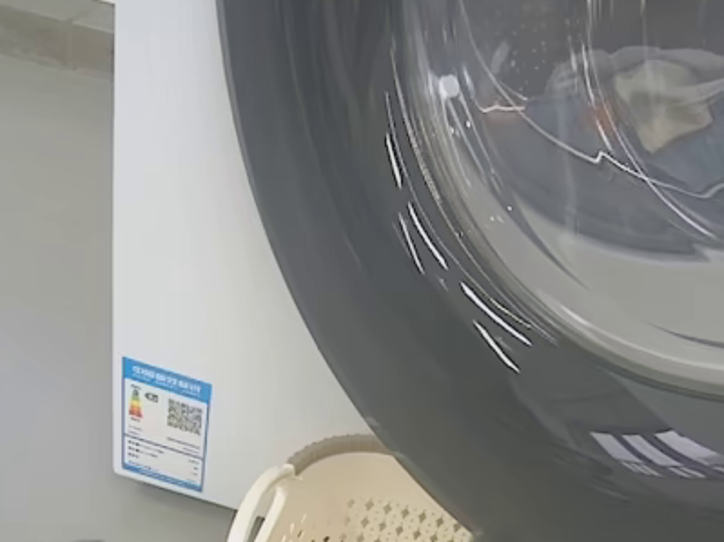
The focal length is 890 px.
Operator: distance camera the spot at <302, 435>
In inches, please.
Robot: About 22.9 inches from the camera.
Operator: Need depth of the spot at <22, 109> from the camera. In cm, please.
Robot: Close to 113.3 centimetres.
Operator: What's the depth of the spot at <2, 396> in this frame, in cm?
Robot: It's about 71.5 centimetres away.
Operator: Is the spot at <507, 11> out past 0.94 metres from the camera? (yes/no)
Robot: no
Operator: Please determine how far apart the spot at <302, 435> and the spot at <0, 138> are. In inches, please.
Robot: The distance is about 26.4 inches.
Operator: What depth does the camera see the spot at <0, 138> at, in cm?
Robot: Roughly 106.2 centimetres.
